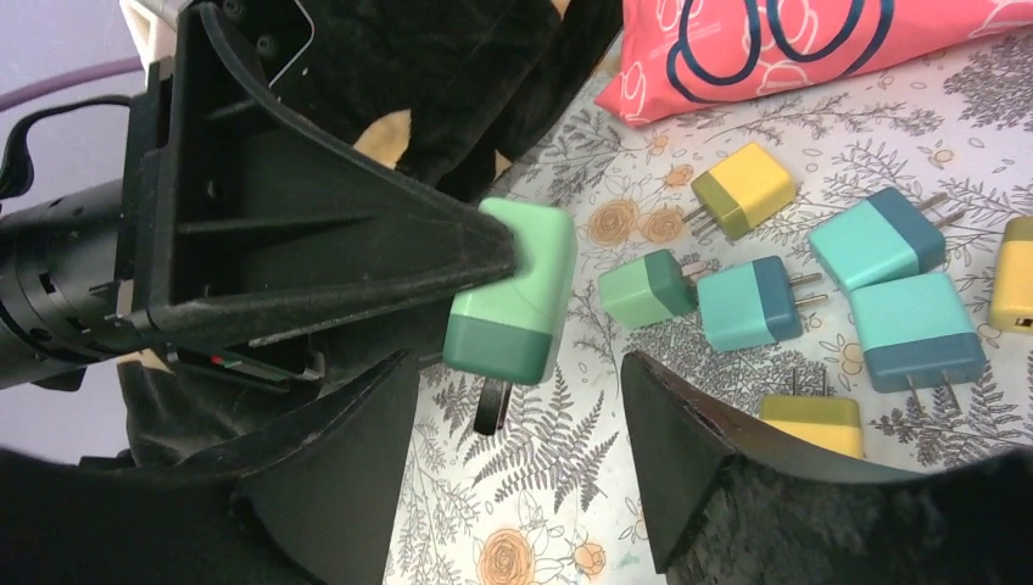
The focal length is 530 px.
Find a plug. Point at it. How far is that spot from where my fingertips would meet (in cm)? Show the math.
Where the fingertips would meet: at (518, 363), depth ≈ 14.9 cm
Plug: at (747, 297), depth ≈ 27.5 cm
Forward = object depth − fingertip depth = 27.5 − 14.9 = 12.6 cm
Right of the fingertips ≈ 11.9 cm
Down from the fingertips ≈ -1.9 cm
Total distance = √(forward² + right² + down²) = √(12.6² + 11.9² + (-1.9)²) = 17.4 cm
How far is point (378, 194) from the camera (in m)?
0.136
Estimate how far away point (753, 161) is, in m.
0.308
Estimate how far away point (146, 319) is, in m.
0.117
